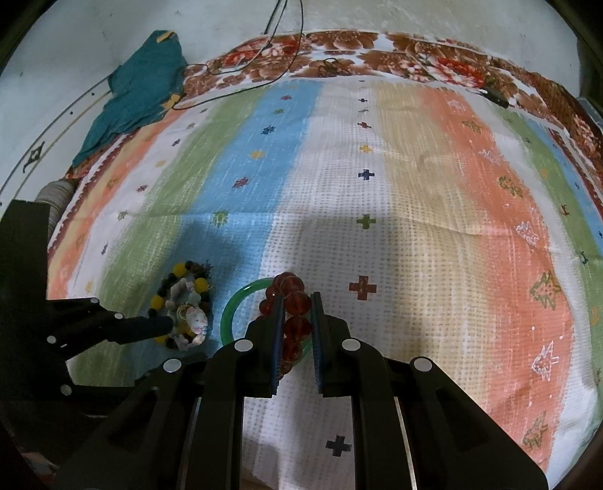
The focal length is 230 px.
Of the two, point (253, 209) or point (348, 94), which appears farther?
point (348, 94)

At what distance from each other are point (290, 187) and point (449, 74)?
1.833 feet

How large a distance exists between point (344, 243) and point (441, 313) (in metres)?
0.10

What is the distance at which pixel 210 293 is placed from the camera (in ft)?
0.61

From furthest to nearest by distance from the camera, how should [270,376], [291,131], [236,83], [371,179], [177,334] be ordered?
[236,83]
[291,131]
[371,179]
[177,334]
[270,376]

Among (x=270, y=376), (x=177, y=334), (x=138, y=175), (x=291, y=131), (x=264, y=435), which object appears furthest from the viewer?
(x=138, y=175)

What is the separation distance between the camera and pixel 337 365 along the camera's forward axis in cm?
7.2

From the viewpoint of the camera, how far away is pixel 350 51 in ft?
1.54

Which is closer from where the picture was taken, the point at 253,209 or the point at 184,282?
the point at 184,282

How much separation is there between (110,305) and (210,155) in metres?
0.25

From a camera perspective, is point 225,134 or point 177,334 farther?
point 225,134

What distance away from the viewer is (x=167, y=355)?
160 millimetres

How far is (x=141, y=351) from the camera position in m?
0.16

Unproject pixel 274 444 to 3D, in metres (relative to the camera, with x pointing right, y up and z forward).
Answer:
(-0.018, -0.134, 0.114)

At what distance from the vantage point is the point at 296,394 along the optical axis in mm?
133

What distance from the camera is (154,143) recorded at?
387 millimetres

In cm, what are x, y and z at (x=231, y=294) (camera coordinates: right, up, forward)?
(-5.7, -3.9, 18.3)

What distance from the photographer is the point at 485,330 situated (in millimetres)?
126

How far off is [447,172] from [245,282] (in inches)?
9.43

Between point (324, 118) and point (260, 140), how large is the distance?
101 millimetres

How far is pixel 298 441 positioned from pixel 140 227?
11.49 inches

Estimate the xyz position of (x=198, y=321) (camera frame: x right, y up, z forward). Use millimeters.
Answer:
(-81, -60, 164)

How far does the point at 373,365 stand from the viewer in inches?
2.61
